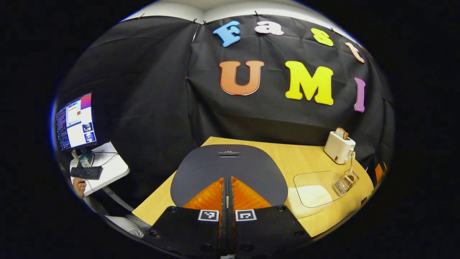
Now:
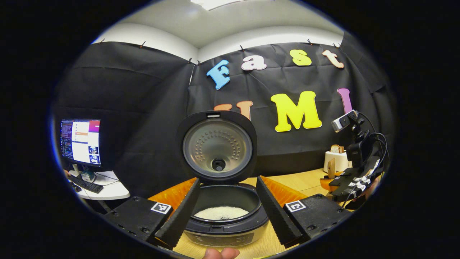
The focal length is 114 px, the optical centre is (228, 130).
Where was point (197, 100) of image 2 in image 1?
[200, 56]
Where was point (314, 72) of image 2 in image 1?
[335, 54]
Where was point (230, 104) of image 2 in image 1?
[239, 61]
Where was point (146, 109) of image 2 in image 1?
[143, 69]
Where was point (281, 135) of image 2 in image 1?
[291, 103]
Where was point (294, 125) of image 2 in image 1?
[306, 96]
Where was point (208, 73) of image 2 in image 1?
[215, 31]
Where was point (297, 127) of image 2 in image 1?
[308, 98]
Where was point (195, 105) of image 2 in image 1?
[198, 61]
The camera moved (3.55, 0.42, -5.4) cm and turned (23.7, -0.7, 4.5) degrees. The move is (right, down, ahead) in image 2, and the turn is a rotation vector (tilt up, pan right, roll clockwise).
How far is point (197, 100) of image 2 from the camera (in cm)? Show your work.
In image 1: (200, 56)
Lens distortion: too large to triangulate
Depth ≈ 100.8 cm
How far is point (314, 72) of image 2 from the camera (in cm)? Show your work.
In image 1: (335, 54)
Lens distortion: too large to triangulate
Depth ≈ 57.2 cm
